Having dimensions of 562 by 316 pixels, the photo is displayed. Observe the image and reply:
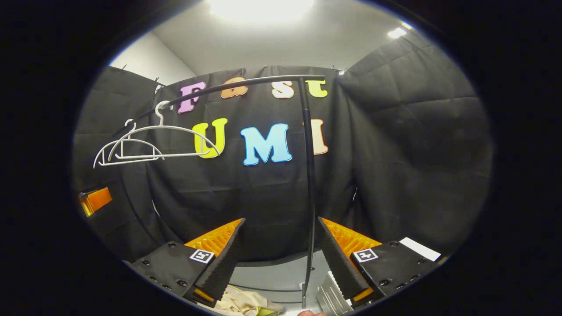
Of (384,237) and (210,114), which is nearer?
(384,237)

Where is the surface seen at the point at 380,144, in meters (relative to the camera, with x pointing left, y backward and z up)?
(-0.628, -0.727, 0.123)

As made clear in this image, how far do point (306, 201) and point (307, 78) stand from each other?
0.931m

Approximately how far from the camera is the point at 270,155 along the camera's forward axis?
0.973 metres

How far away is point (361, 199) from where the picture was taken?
93.8 cm

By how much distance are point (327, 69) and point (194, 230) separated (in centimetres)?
201.9

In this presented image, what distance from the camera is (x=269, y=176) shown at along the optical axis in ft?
3.190

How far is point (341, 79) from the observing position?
36.66 inches

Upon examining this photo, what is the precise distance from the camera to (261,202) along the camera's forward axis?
3.169 ft

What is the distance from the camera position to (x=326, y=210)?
104.4 cm

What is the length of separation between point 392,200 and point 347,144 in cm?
57.8

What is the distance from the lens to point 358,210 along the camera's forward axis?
0.957 meters

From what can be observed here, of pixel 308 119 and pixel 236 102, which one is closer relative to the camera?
pixel 308 119

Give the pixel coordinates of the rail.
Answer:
[310,189]

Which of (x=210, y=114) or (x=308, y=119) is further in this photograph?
(x=210, y=114)

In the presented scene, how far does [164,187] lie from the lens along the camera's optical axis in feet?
2.736

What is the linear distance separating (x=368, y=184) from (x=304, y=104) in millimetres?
854

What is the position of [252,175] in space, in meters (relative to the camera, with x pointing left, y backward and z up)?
(0.205, -0.959, -0.115)
